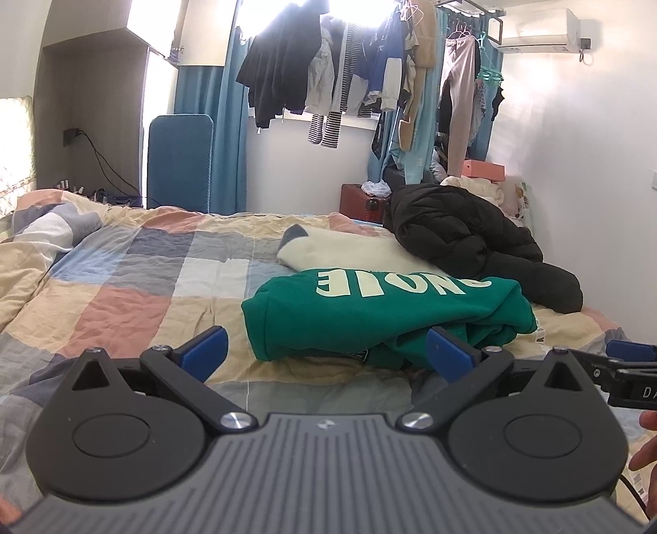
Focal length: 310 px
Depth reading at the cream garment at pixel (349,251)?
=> About 81.8 centimeters
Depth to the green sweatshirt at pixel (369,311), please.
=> About 40.8 centimeters
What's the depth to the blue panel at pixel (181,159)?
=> About 148.8 centimeters
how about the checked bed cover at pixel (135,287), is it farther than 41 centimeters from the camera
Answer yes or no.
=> Yes
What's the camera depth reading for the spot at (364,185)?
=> About 249.8 centimeters
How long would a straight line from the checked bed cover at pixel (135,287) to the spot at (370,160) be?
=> About 256.3 centimeters
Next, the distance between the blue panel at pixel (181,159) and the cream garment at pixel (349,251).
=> About 120.7 centimeters
